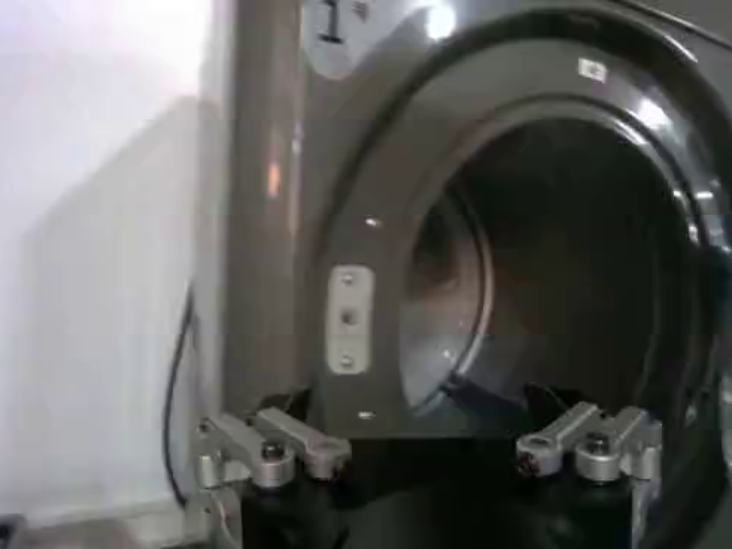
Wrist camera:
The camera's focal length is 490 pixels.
Looking at this photo, what's the depth of the small pale latch plate @ <351, 318> in millimeters? Answer in JSON. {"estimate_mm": 402}
What distance is point <355, 143> from the camera at in millimeters? Answer in JSON. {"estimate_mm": 390}
What distance separates point <310, 137> from the camera in millimeters? Answer in JSON. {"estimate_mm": 376}
Q: distance between point <310, 137> and point <623, 99> in millimeters? Answer in JSON. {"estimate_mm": 342}
